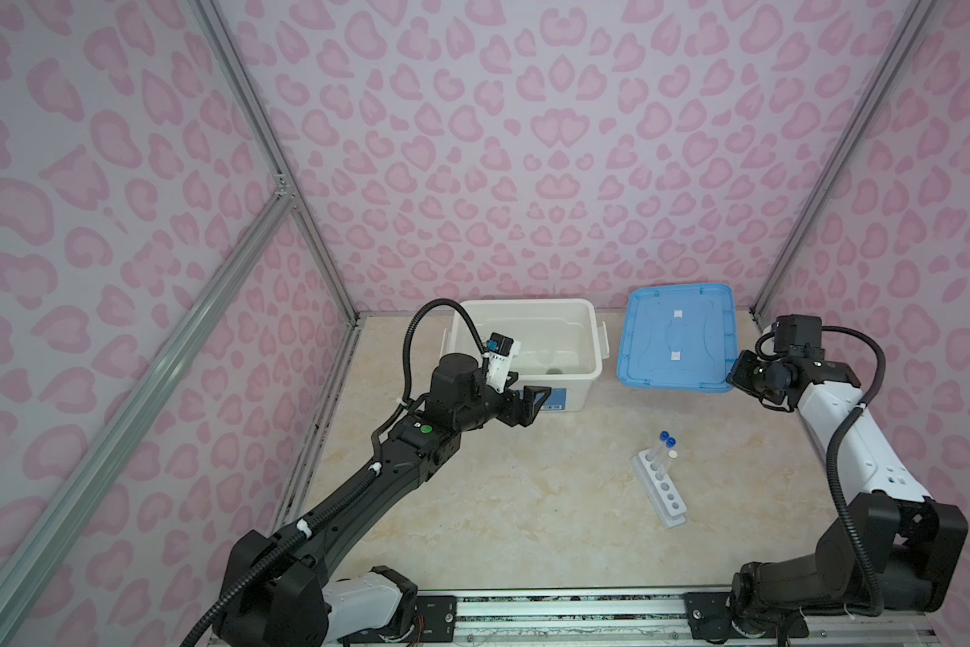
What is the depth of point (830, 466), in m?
0.448
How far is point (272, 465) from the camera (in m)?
0.920
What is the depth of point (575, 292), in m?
1.222
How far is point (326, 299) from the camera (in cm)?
115.5
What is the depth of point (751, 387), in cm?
76.5
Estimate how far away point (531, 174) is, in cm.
96.0
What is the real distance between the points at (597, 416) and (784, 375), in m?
0.471
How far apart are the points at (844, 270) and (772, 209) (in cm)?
21.5
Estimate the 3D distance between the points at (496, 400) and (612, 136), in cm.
61.7
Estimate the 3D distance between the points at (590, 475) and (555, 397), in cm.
18.4
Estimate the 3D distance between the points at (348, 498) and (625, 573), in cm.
55.8
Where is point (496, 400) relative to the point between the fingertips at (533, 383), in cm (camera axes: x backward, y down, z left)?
9.7, 2.1, 6.0
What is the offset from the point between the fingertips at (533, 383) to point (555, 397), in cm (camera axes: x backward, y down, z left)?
-16.0, 4.4, -4.9
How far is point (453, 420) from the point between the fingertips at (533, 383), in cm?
21.5
